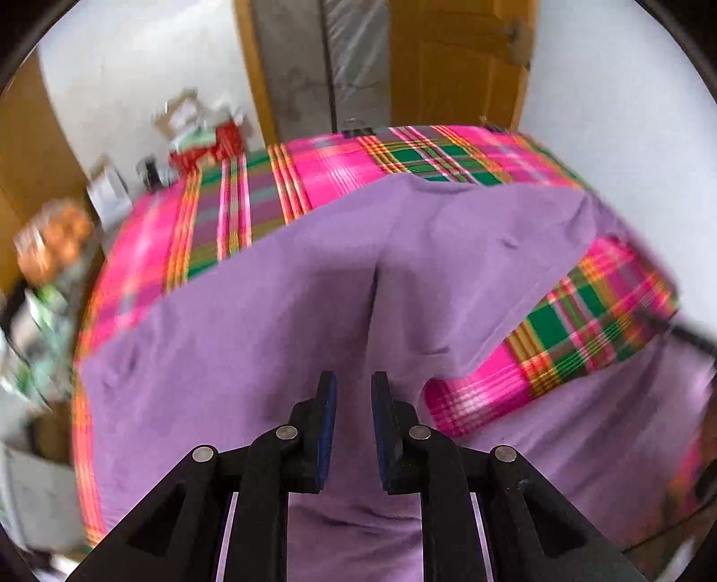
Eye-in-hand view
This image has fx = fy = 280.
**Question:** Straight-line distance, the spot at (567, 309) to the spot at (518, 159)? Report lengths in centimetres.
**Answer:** 28.1

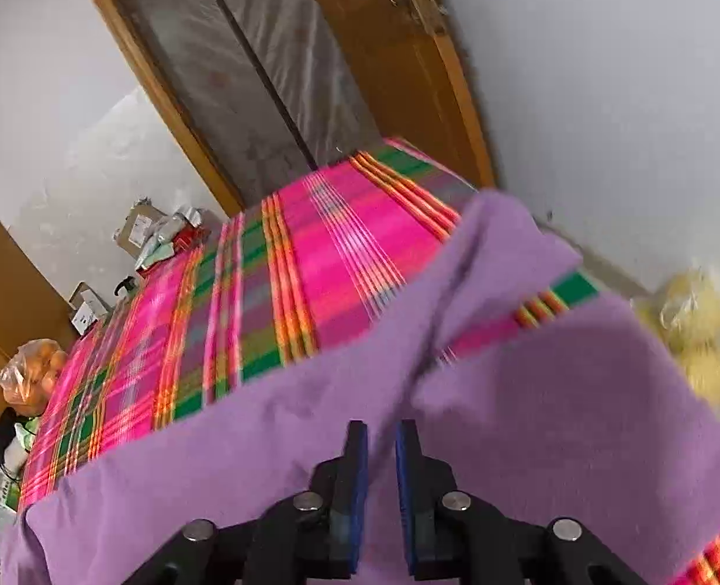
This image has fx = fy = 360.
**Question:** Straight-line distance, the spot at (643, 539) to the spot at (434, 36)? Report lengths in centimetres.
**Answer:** 92.7

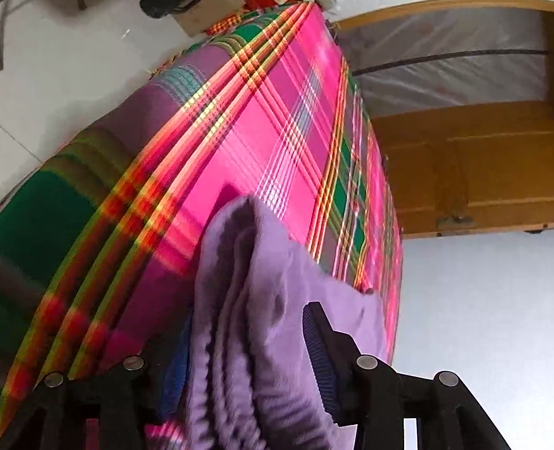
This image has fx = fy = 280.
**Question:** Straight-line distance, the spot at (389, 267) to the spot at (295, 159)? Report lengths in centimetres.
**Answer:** 45.0

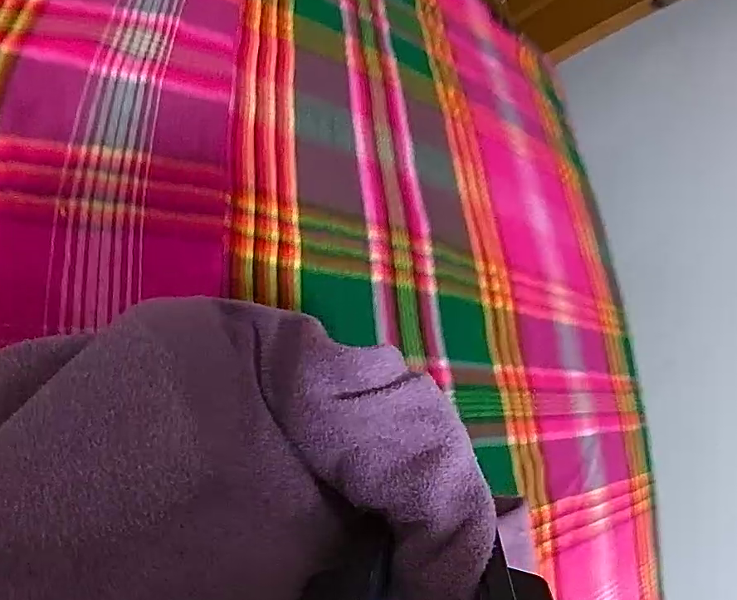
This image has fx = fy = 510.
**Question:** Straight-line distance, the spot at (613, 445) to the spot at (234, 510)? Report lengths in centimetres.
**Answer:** 29.6

